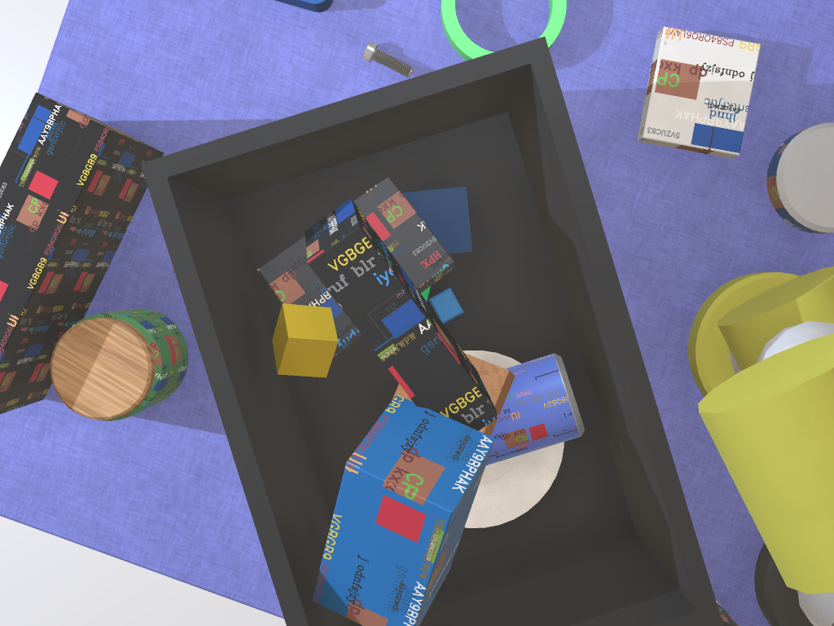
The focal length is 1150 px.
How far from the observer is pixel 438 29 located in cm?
92.1

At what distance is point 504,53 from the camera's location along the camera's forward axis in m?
0.70

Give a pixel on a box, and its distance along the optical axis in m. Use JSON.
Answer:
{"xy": [400, 516], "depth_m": 0.677}

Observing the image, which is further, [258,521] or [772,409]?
[258,521]

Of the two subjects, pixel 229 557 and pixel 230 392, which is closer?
pixel 230 392

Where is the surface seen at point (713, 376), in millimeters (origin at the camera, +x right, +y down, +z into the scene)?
(230, 49, 894)

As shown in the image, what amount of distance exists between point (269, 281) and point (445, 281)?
0.15 m

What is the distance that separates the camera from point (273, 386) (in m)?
0.86

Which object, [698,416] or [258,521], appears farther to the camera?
[698,416]

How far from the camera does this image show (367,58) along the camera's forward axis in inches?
35.84

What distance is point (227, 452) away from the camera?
0.94 metres

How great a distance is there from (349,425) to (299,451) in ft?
0.20

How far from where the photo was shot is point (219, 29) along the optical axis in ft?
3.03

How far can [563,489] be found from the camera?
0.93 m

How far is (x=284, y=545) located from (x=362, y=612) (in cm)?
6.6

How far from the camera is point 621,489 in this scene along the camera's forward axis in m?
0.93

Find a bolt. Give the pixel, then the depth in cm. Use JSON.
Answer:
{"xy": [386, 59], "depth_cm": 91.1}

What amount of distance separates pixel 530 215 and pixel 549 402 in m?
0.16

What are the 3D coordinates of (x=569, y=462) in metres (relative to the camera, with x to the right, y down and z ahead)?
(0.123, 0.121, 0.930)
